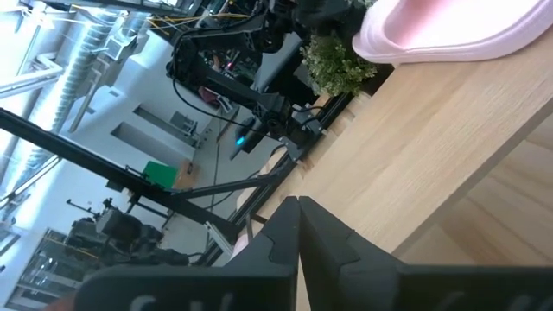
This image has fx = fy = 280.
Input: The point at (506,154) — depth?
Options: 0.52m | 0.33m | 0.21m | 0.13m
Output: 0.21m
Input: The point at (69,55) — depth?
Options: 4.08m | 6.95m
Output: 4.08m
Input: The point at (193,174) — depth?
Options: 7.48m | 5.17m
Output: 5.17m
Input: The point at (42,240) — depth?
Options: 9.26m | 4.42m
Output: 4.42m
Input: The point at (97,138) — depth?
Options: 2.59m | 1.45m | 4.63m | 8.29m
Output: 4.63m
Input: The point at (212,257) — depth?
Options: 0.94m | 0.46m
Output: 0.94m
